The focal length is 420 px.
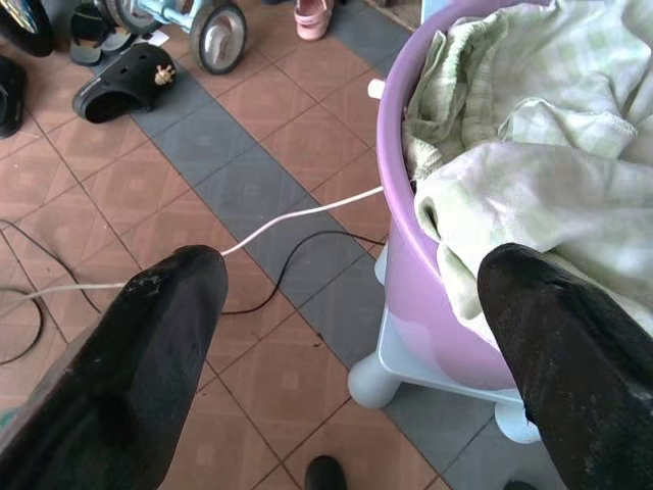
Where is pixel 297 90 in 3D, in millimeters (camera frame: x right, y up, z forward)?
(-80, 390, 1043)

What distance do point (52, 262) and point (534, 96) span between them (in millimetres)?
982

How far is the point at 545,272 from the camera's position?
7.9 cm

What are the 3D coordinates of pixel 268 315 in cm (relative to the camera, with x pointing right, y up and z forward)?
(-12.2, -14.6, 84.2)

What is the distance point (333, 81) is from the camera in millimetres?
1047

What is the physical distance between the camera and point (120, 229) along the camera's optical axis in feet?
3.05

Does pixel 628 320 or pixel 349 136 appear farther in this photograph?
pixel 349 136

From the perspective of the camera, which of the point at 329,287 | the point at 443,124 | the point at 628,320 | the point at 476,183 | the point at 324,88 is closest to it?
the point at 628,320

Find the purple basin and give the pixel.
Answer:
[410, 296]

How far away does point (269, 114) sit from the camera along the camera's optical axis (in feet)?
3.35

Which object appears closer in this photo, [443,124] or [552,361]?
[552,361]

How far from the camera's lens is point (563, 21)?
316 millimetres

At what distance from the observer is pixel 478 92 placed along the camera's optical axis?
313 mm

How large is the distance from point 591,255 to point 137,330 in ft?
0.62

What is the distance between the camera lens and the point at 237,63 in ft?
3.52

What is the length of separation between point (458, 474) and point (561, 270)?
2.530 feet

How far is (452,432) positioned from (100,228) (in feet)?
2.80

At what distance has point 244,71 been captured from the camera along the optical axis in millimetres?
1072
